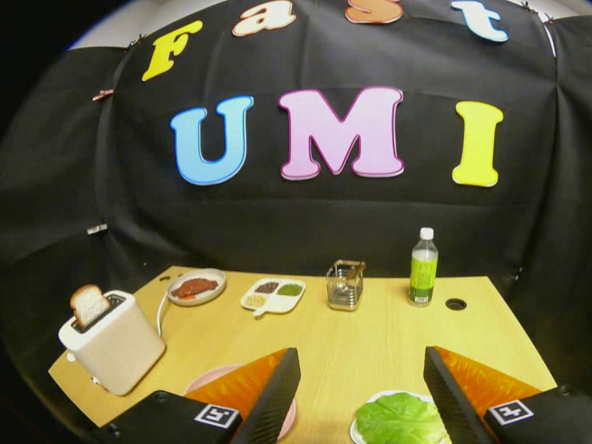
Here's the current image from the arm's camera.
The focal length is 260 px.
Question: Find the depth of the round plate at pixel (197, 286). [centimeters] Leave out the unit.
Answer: 76.5

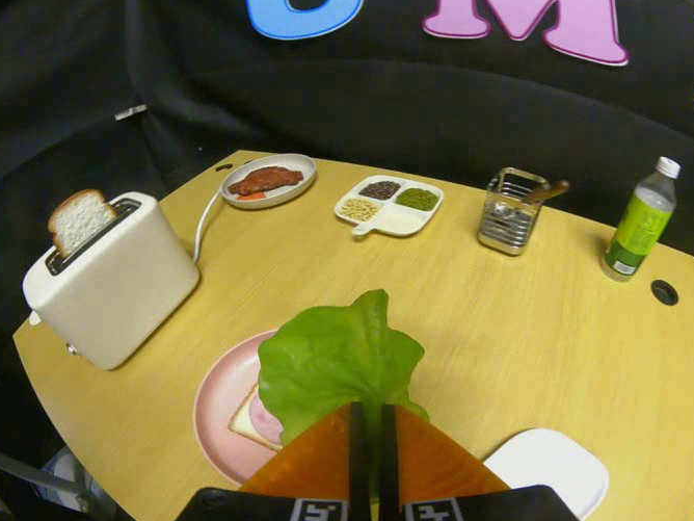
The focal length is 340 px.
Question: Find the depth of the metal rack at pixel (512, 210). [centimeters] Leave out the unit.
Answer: 41.4

